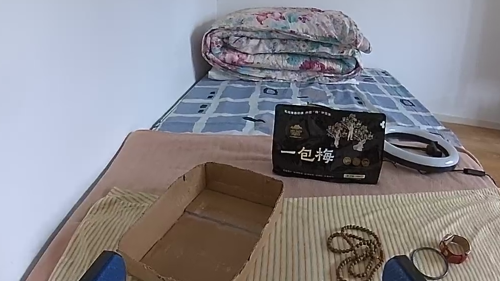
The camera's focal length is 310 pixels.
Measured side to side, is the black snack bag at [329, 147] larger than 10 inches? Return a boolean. False
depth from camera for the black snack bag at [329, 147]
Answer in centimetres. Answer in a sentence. The camera is separated from the black snack bag at [329, 147] by 63.2 centimetres.
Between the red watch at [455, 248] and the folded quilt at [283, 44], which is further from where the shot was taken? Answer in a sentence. Between the red watch at [455, 248] and the folded quilt at [283, 44], the one that lies farther from the camera is the folded quilt.
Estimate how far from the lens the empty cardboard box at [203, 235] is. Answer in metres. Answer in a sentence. The distance between the lens and the empty cardboard box at [203, 235] is 0.498 metres.
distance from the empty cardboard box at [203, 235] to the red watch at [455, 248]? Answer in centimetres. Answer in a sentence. distance from the empty cardboard box at [203, 235] to the red watch at [455, 248] is roughly 44.8 centimetres
